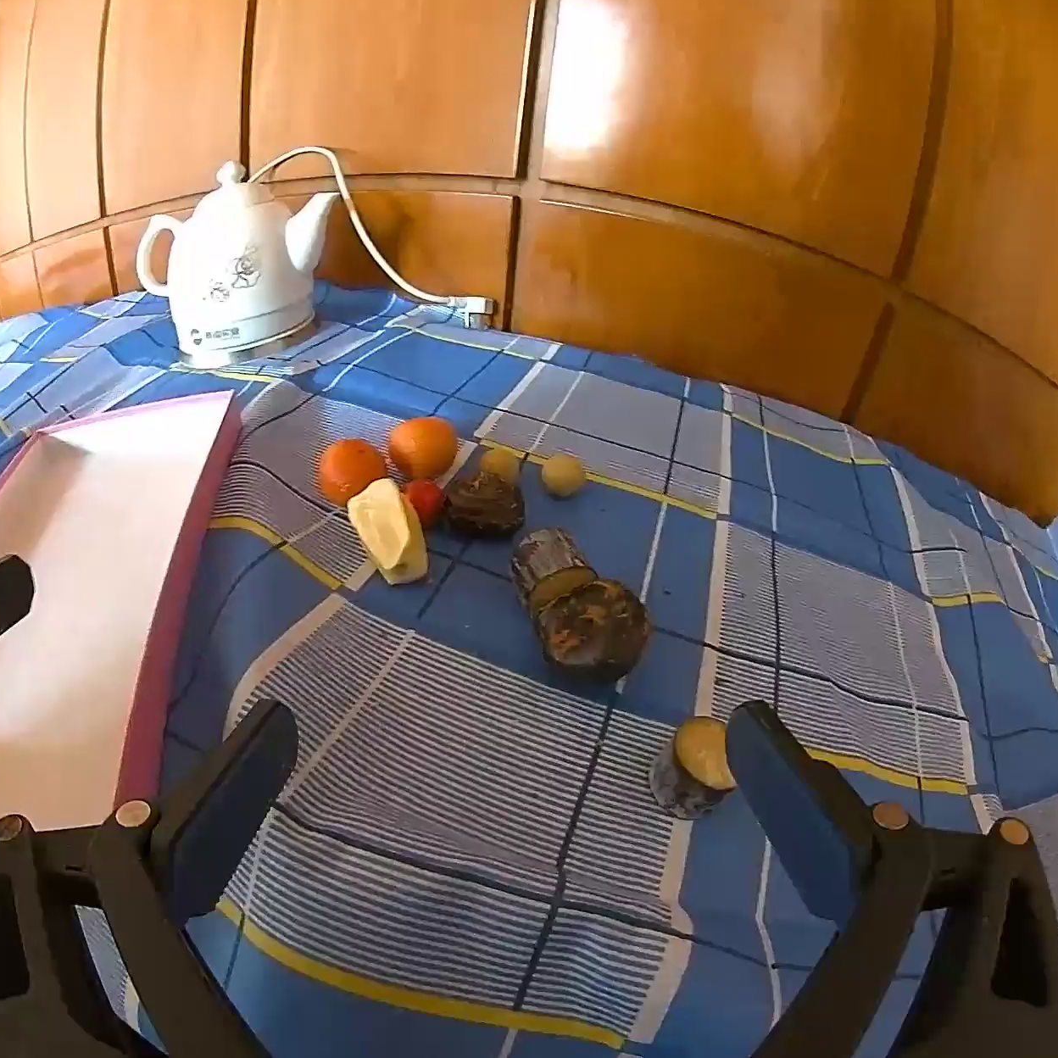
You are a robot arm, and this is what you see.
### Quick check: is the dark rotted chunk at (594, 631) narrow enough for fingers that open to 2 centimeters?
no

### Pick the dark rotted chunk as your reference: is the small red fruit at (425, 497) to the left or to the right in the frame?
left

